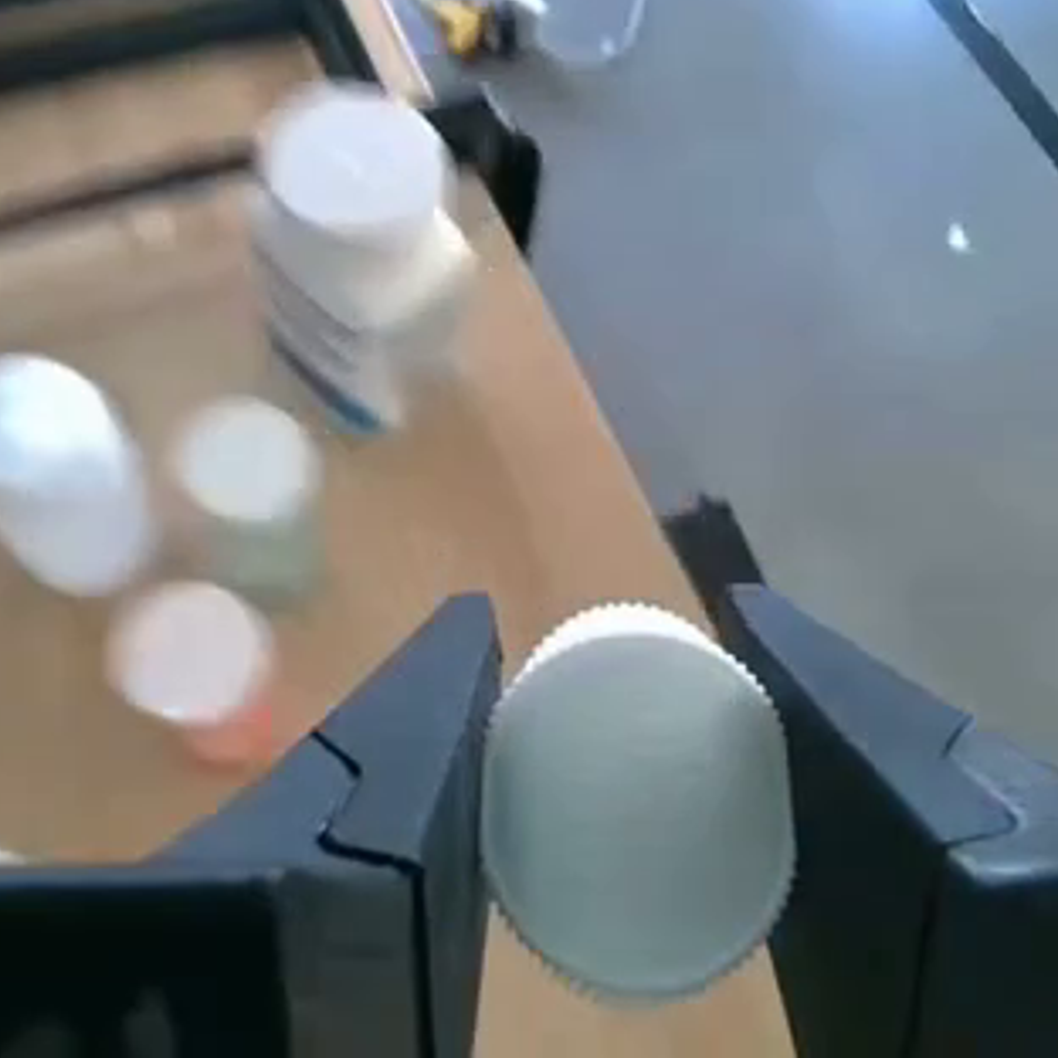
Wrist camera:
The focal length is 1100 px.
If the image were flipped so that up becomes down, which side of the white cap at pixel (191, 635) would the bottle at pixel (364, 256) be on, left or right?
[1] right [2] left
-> 1
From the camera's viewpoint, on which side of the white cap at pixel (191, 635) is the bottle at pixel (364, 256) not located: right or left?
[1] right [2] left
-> 2
